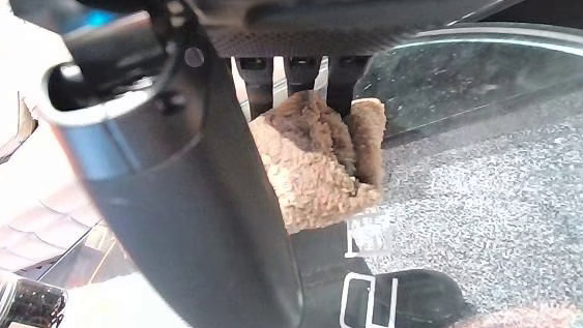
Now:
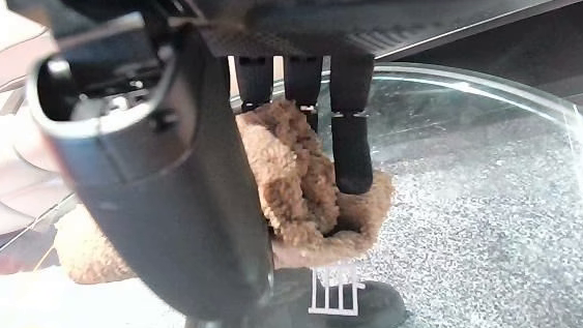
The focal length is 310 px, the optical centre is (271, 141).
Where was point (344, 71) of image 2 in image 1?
on the gripper
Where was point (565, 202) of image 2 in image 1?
out of view
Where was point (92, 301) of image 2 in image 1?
hidden
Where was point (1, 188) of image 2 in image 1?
[72, 207]
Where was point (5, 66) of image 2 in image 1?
hidden
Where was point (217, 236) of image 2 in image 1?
on the gripper
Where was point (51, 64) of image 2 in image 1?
on the gripper
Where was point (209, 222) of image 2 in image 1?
on the gripper
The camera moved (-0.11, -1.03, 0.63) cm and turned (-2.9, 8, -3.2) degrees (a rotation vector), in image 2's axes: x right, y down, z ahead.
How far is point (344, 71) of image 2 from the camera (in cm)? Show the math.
Match in image 1: it moves with the camera, so can't triangulate
Estimated depth ≈ 11.7 cm
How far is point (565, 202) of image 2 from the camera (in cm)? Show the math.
Match in image 1: out of view, so can't triangulate
Estimated depth ≈ 11.8 cm
